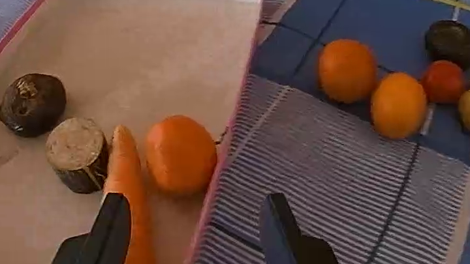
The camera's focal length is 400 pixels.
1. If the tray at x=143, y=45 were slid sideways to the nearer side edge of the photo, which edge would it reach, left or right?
Left
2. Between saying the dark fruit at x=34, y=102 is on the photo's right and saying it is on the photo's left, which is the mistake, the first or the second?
The first
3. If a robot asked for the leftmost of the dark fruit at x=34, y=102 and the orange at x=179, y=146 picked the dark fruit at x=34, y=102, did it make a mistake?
No
